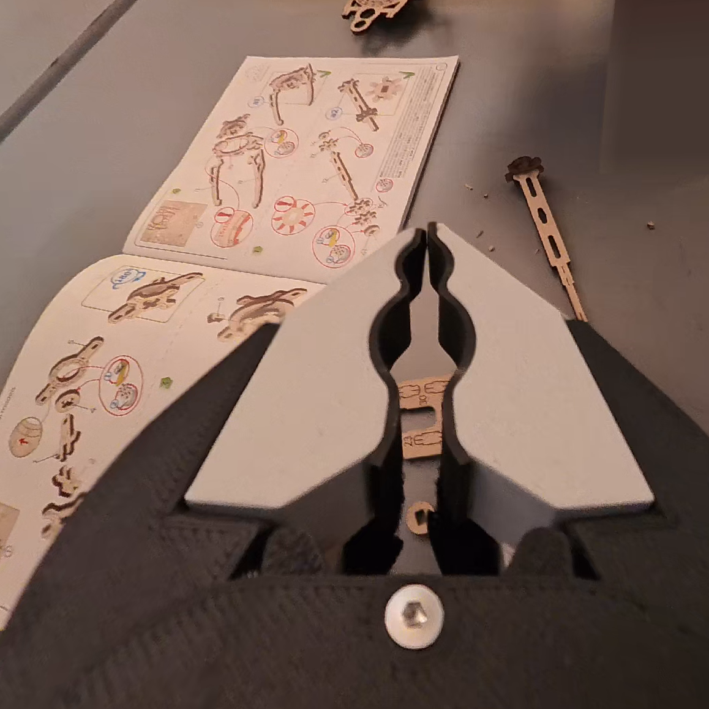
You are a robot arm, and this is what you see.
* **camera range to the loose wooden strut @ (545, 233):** 19.0 cm
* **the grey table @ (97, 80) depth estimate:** 34.6 cm
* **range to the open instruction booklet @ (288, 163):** 25.8 cm
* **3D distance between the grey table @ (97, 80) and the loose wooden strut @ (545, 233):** 33.1 cm
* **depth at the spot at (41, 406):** 22.6 cm
